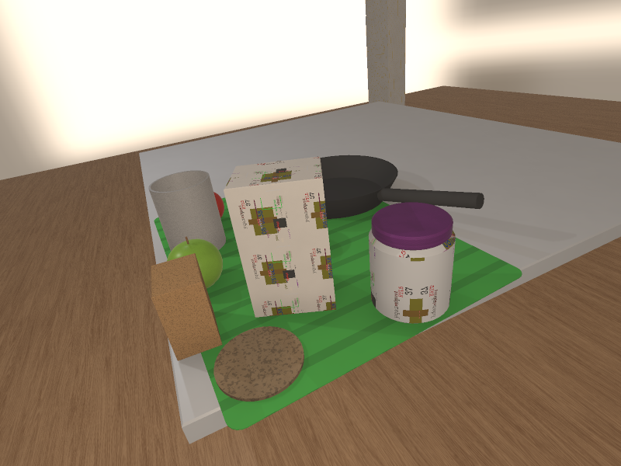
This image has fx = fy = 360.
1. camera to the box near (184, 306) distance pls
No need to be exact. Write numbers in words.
thirty-six centimetres
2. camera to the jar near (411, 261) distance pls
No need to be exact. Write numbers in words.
thirty-five centimetres
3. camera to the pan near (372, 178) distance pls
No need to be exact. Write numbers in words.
seventy-five centimetres
